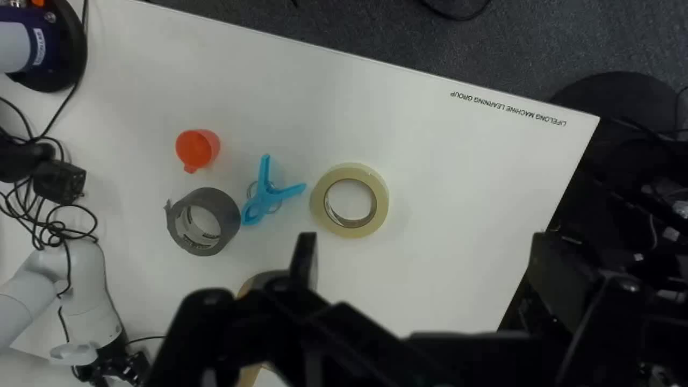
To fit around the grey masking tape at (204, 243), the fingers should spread 4.5 inches.
